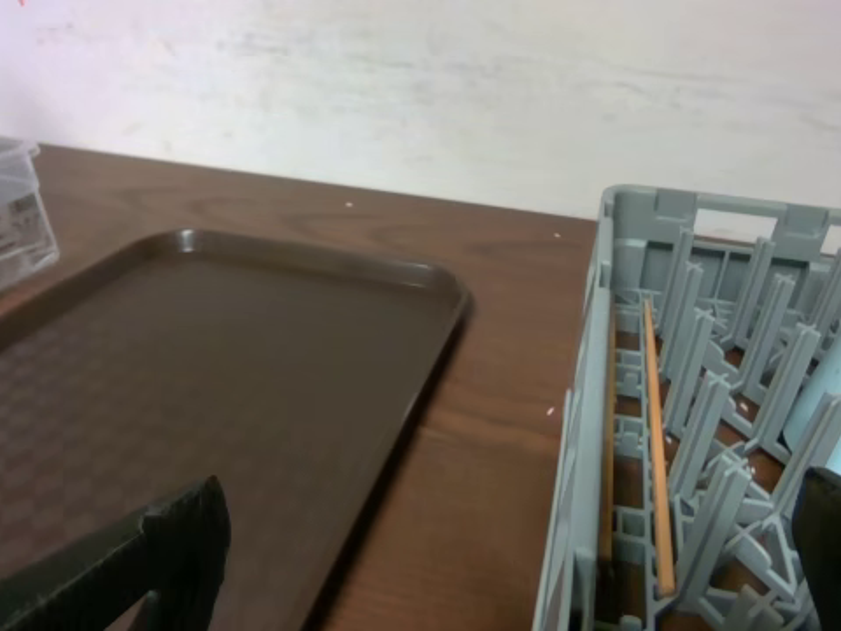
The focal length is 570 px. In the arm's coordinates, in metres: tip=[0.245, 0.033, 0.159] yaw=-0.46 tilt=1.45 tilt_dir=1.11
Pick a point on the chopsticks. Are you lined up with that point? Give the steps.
Chopsticks: at (656, 440)
Where the gripper would land if it went straight down: below the image
Gap right in the image ≈ 0.087 m
Gap up in the image ≈ 0.171 m
Image right, in the arm's axes = (cos(yaw), sin(yaw)) = (cos(-0.46), sin(-0.46)) = (0.896, -0.444)
Image up, in the arm's axes = (-sin(yaw), cos(yaw)) = (0.444, 0.896)
Move = gap right × image right + gap up × image up = 0.087 × (0.896, -0.444) + 0.171 × (0.444, 0.896) = (0.154, 0.115) m
Goal = tip + move = (0.245, 0.033) + (0.154, 0.115) = (0.399, 0.148) m
Length of the move = √(0.154² + 0.115²) = 0.192 m
Lined up (within 0.02 m)? 0.192 ≥ 0.02, so no
